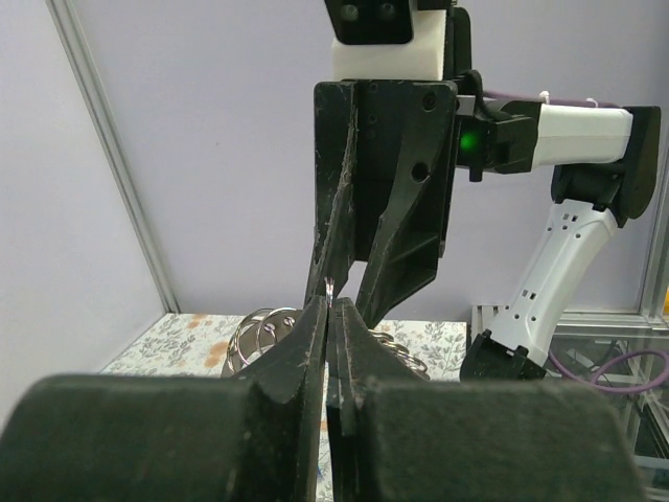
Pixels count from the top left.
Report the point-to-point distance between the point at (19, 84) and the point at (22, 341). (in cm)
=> 44.8 centimeters
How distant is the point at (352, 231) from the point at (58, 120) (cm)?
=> 80.9 centimeters
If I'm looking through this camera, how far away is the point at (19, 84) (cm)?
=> 70.0 centimeters
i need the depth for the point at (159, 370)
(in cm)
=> 79.0 centimeters
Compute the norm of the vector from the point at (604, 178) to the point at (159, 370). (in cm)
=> 79.5 centimeters
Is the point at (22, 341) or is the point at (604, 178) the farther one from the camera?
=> the point at (22, 341)
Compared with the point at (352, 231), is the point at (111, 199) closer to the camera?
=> nope
